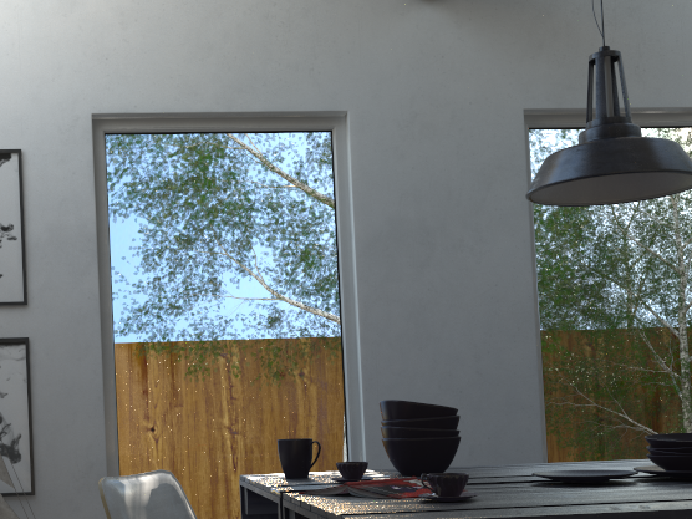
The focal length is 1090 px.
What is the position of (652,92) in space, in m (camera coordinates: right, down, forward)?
(1.20, -0.64, 4.59)

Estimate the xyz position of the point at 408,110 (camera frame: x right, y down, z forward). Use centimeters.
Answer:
(24, -57, 436)

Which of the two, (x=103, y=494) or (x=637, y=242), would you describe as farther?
(x=637, y=242)

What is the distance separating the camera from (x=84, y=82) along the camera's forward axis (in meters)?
4.10

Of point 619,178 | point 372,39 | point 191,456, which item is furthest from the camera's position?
point 372,39

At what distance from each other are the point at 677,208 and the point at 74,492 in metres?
2.65

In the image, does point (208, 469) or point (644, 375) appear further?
point (644, 375)

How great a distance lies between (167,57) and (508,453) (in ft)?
6.51

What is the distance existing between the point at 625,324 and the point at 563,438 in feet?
1.73

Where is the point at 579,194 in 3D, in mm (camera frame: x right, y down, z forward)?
(634, -170, 3141)

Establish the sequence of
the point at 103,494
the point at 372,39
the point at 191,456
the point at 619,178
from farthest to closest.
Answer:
the point at 372,39, the point at 191,456, the point at 619,178, the point at 103,494

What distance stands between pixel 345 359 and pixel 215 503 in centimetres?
75

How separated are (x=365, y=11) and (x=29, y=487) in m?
2.23

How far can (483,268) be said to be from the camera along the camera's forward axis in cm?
433

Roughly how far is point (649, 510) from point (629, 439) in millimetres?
2662

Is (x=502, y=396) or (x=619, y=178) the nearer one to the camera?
(x=619, y=178)

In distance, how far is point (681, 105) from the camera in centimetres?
460

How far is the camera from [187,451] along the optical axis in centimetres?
407

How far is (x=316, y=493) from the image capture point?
2416 mm

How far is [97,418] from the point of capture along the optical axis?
3922 millimetres

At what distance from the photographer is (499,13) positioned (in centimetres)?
450

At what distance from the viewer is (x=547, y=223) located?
4.50m

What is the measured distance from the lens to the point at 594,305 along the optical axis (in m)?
4.49
